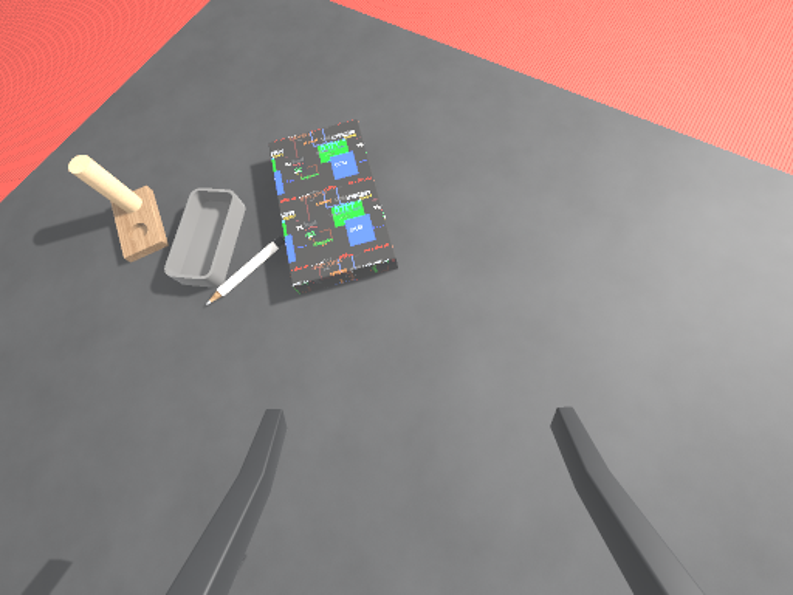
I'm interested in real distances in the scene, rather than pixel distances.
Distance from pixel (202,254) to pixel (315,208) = 11.5 cm
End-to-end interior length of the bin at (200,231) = 8.3 cm
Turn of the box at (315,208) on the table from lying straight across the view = 76 deg
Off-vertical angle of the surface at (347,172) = 90 deg
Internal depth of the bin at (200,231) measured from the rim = 1.7 cm
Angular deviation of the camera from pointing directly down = 20 deg
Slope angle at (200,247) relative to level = 0 deg
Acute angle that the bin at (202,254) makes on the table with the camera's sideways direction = 82 deg
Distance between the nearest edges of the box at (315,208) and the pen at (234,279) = 0.5 cm
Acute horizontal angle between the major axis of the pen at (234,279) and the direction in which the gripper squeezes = 44 deg
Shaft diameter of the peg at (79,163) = 1.9 cm
